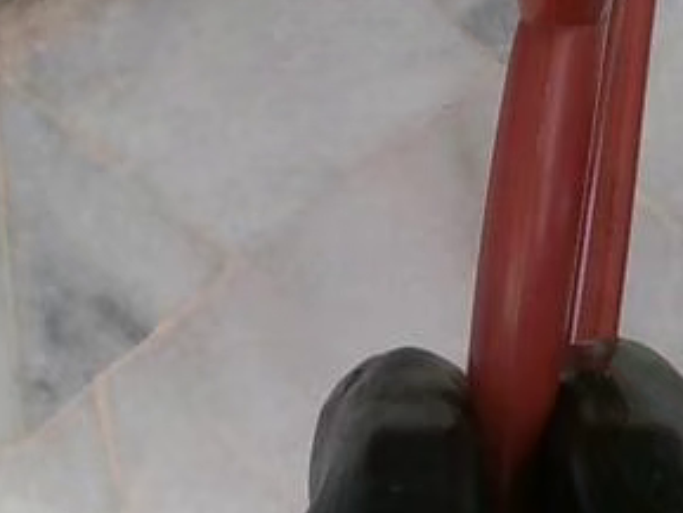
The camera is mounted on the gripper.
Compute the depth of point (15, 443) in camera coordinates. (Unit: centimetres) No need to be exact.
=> 71 centimeters
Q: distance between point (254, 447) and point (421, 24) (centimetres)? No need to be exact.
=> 32 centimeters
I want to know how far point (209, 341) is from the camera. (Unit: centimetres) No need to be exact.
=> 70 centimeters
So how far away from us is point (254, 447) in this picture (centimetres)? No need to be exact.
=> 69 centimeters
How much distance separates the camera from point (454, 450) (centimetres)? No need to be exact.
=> 7 centimeters
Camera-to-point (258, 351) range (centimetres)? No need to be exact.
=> 69 centimeters
